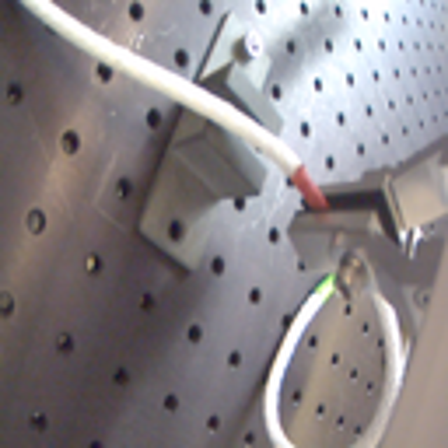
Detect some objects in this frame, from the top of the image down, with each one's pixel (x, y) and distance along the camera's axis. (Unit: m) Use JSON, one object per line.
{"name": "white cable", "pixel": [211, 106], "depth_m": 0.114}
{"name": "gray metal bracket", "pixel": [204, 166], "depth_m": 0.137}

